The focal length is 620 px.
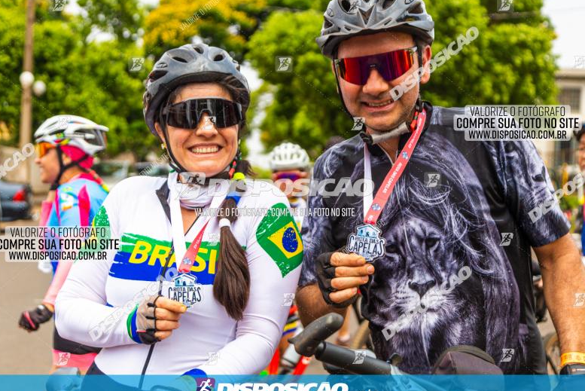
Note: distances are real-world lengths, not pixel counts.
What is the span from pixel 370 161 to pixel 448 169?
0.28m

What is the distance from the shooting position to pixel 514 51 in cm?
1918

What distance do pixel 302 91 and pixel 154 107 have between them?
18.4 metres

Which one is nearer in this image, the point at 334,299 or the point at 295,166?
the point at 334,299

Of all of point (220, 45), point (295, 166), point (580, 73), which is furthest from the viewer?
point (580, 73)

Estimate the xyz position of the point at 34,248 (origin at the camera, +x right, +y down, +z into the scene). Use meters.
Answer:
(-1.84, 0.38, 4.42)

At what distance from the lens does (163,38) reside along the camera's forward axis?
1108 inches

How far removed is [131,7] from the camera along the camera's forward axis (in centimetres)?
2162

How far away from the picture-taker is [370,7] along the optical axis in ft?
7.23

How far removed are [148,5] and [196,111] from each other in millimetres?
31368

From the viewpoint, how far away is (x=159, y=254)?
2137mm

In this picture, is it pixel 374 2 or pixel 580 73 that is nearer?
pixel 374 2

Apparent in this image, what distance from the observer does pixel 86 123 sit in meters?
4.61

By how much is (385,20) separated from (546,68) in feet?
65.3

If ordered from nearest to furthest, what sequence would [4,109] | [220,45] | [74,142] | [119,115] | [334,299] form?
[334,299], [74,142], [4,109], [119,115], [220,45]

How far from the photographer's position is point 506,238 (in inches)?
84.0

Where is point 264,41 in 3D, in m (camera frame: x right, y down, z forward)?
(-0.96, -5.30, 21.57)

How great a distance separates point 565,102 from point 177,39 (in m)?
26.1

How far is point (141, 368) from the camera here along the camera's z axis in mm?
2107

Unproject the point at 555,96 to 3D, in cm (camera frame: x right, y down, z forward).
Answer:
(1059, -400, 2534)

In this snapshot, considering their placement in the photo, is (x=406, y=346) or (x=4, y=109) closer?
(x=406, y=346)

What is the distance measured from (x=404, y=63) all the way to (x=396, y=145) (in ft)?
0.95

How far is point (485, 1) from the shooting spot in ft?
69.3
